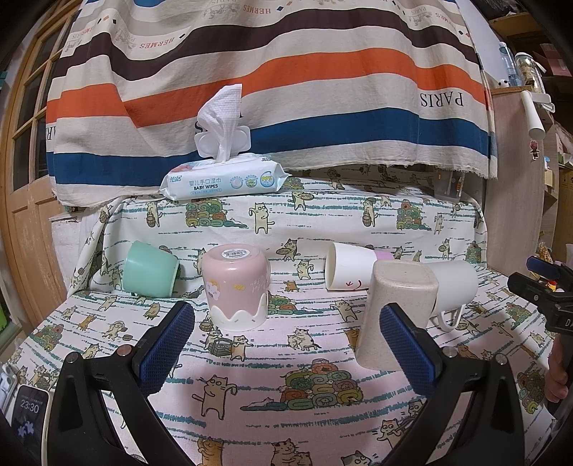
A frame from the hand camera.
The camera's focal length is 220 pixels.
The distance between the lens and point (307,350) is 9 in.
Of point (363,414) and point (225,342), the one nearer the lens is point (363,414).
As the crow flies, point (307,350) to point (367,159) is 14 in.
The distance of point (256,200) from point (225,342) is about 9 in.
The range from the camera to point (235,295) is 9 in.
